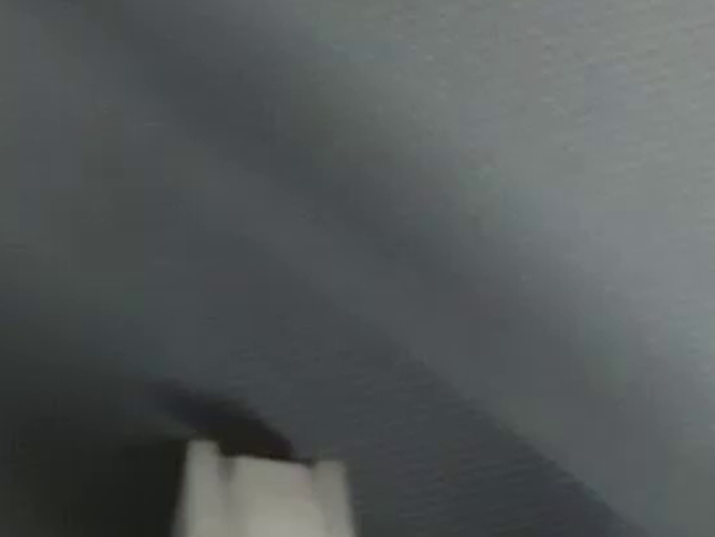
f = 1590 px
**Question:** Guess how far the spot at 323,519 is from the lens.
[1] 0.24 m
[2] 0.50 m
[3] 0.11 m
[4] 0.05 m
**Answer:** 3

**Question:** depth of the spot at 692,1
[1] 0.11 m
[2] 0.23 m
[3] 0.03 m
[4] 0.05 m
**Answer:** 1

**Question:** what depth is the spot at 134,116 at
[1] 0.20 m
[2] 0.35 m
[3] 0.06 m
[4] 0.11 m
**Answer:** 4

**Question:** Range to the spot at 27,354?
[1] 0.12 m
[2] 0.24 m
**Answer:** 1

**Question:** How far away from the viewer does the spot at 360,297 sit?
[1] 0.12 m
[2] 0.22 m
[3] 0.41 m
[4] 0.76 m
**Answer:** 1

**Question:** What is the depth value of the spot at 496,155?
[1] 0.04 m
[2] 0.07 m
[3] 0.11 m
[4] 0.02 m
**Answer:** 3

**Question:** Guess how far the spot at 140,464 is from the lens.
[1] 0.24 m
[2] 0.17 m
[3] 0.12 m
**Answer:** 3

